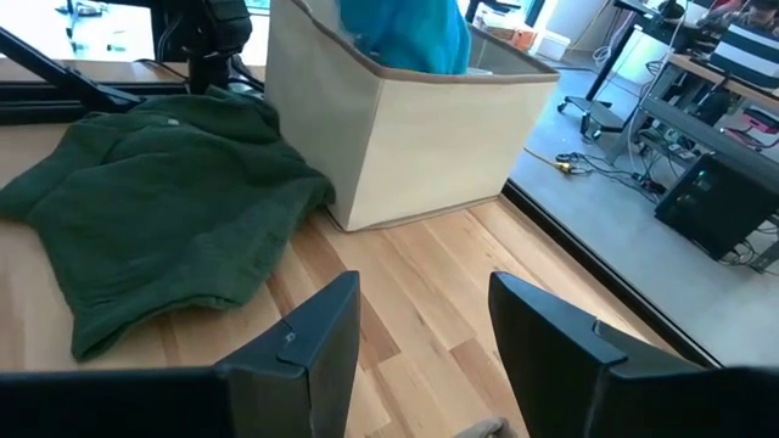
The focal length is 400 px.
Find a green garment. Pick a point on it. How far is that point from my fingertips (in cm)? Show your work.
Where the fingertips would meet: at (432, 287), depth ≈ 10.9 cm
Green garment: at (166, 201), depth ≈ 41.2 cm
Forward = object depth − fingertip depth = 41.2 − 10.9 = 30.3 cm
Right of the fingertips ≈ -25.1 cm
Down from the fingertips ≈ -3.9 cm
Straight-line distance = √(forward² + right² + down²) = √(30.3² + (-25.1)² + (-3.9)²) = 39.5 cm
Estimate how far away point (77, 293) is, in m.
0.337
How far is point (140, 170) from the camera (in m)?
0.423
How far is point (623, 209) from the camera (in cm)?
264.5
